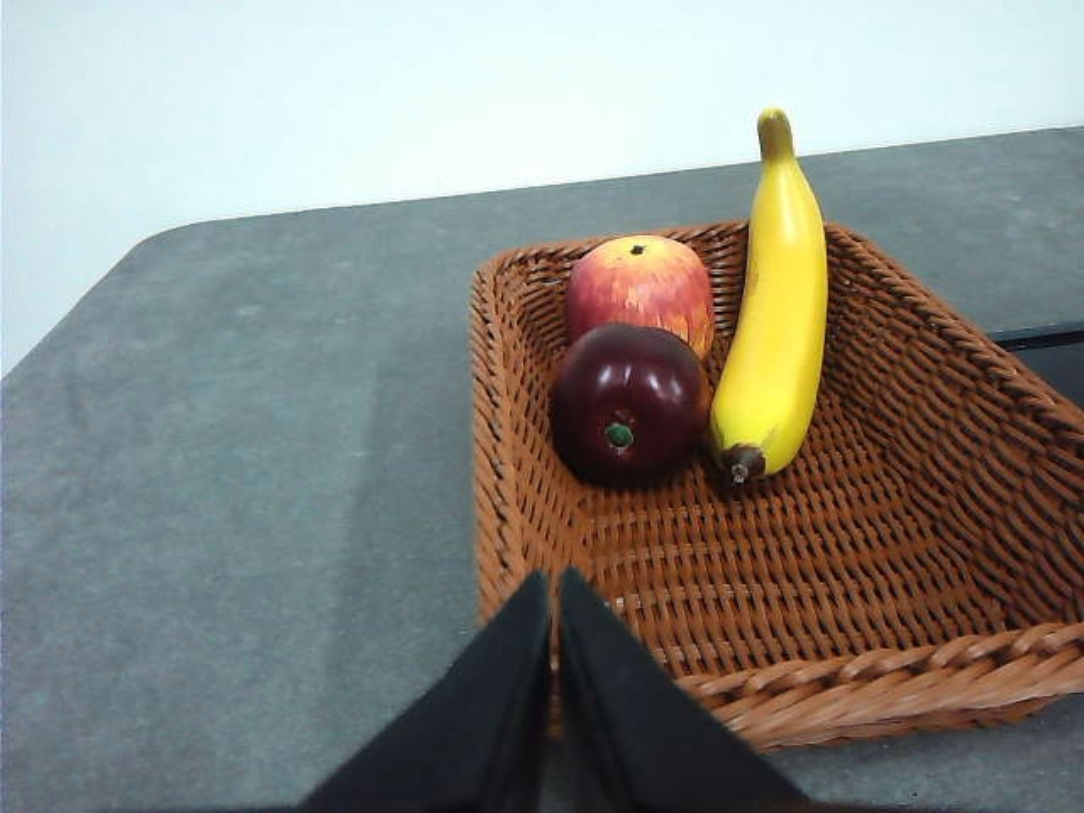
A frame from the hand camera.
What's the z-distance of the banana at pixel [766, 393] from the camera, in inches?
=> approximately 11.7 inches
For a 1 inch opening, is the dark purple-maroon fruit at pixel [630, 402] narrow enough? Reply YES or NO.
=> NO
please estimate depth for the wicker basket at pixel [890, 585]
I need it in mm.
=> approximately 266 millimetres
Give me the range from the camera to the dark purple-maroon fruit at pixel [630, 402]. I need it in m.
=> approximately 0.290 metres
